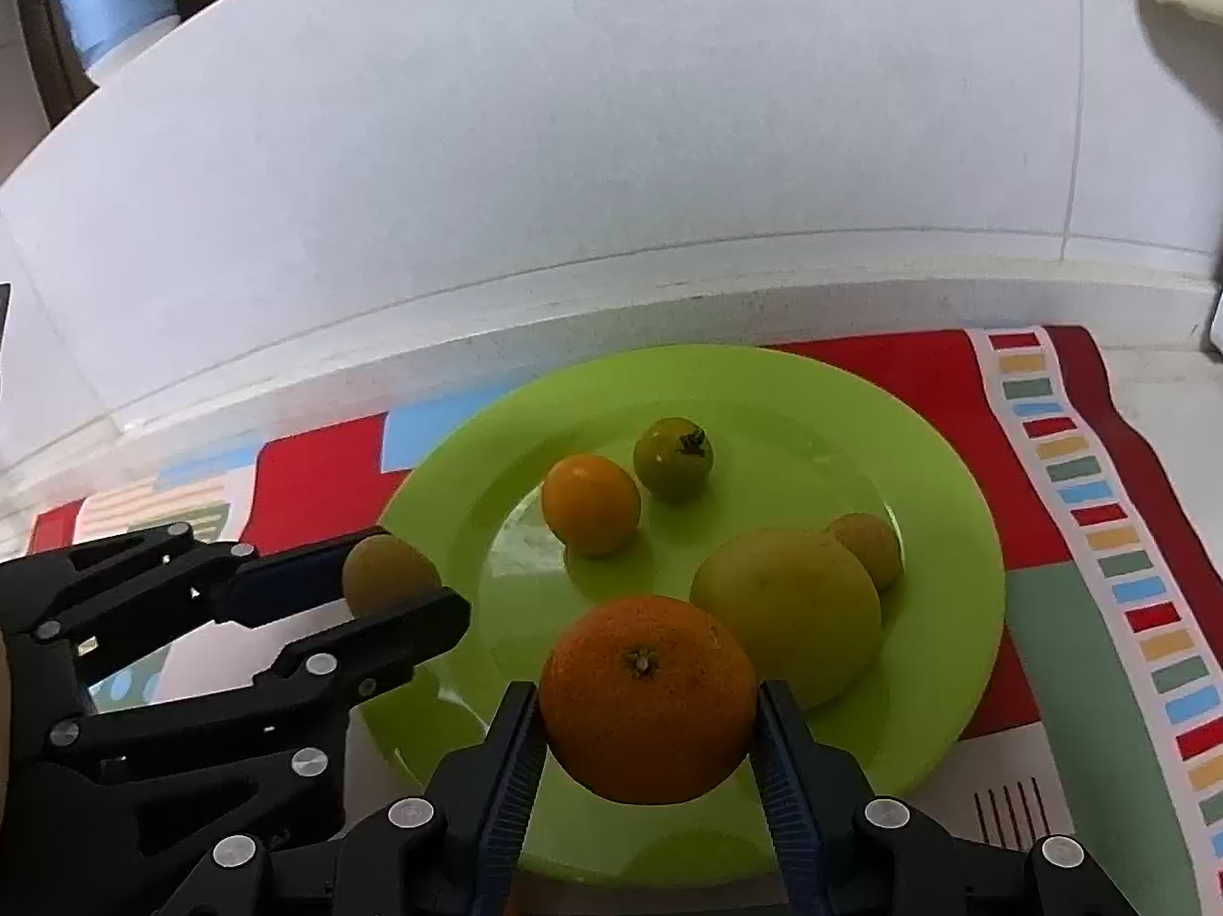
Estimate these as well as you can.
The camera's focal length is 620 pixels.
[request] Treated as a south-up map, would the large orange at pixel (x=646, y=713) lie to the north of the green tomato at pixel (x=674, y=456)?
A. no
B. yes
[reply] B
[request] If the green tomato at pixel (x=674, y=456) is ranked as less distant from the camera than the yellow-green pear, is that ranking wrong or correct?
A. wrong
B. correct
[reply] A
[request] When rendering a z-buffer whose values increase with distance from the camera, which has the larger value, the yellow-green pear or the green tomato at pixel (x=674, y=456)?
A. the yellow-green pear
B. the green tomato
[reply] B
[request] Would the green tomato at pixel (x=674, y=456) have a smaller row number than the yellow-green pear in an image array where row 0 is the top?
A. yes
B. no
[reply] A
